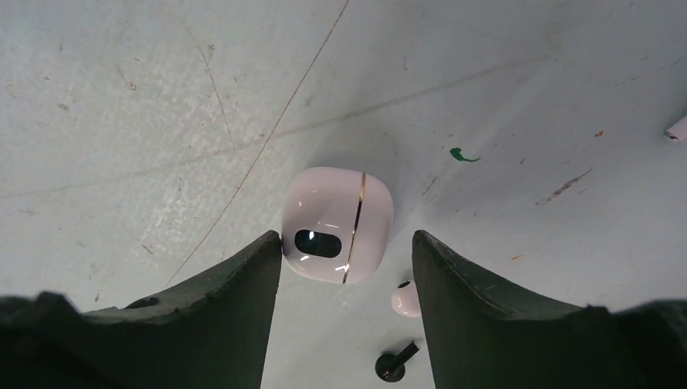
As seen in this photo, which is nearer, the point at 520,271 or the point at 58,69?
the point at 58,69

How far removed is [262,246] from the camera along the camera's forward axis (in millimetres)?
121

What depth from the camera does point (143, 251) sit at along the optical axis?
0.180 meters

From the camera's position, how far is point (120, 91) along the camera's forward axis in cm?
13.5

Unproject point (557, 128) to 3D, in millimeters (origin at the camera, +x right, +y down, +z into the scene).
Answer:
(80, -25, 132)

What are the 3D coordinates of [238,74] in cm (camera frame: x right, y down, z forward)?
(-4.0, -4.5, 12.9)

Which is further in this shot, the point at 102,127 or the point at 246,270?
the point at 102,127

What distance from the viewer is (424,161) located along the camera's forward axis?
5.63 inches

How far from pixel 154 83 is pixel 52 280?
0.146 meters

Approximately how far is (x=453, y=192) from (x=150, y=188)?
0.136 meters

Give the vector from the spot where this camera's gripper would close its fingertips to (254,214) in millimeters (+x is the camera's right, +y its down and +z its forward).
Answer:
(-42, -9, 13)

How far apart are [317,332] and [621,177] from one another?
0.170 m

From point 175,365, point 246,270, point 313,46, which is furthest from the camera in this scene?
point 313,46

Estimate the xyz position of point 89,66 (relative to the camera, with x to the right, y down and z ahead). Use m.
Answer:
(-0.097, -0.049, 0.131)

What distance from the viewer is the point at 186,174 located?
6.04 inches

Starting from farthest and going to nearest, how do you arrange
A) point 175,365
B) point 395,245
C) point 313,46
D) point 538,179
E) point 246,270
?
1. point 395,245
2. point 538,179
3. point 313,46
4. point 246,270
5. point 175,365

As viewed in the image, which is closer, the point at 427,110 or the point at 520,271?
the point at 427,110

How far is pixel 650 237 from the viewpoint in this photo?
0.155m

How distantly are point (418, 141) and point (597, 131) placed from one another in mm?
67

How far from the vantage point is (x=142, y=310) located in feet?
0.225

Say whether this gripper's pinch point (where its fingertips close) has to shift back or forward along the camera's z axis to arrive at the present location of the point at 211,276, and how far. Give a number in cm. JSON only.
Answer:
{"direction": "back", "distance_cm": 5.5}

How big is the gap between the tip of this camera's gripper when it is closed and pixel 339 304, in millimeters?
59

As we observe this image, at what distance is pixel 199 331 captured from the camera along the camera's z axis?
6.9cm

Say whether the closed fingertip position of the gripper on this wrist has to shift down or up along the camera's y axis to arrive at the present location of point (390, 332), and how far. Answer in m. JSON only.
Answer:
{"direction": "down", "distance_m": 0.062}

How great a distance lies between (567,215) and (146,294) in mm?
222

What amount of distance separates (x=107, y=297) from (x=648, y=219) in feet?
0.919

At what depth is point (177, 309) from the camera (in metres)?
0.069
